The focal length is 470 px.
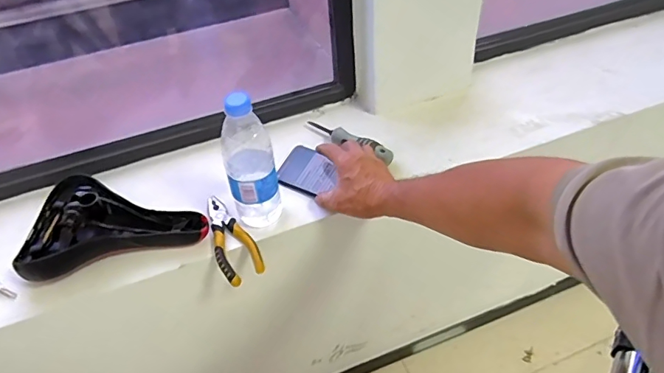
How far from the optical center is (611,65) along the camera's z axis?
33.94 inches

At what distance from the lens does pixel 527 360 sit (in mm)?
1058

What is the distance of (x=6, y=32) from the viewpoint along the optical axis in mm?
1647

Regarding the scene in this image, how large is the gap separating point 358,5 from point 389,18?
0.058 m

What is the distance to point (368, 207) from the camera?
0.602 m

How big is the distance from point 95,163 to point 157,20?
99.2cm

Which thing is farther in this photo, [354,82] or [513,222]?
[354,82]

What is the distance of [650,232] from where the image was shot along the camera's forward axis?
25.5 cm

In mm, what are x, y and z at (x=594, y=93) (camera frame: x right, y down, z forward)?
(467, -166, 830)

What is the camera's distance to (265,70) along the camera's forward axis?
1017 mm

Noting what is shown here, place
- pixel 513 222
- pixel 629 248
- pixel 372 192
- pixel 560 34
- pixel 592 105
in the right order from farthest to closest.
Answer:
pixel 560 34
pixel 592 105
pixel 372 192
pixel 513 222
pixel 629 248

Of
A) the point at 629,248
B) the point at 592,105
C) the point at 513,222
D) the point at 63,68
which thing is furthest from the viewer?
the point at 63,68

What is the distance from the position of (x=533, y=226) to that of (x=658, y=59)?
2.301 ft

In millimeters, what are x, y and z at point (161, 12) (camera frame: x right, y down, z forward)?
(-574, -584, 1566)

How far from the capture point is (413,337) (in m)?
1.050

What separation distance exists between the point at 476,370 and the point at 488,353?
0.160ft

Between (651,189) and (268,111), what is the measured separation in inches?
25.11

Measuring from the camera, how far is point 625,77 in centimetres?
84.3

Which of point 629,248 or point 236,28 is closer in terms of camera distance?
point 629,248

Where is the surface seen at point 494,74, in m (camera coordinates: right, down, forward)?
(0.304, -0.209, 0.871)

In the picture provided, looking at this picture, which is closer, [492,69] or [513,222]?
[513,222]

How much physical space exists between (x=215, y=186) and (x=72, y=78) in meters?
0.546

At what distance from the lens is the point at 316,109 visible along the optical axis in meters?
0.851
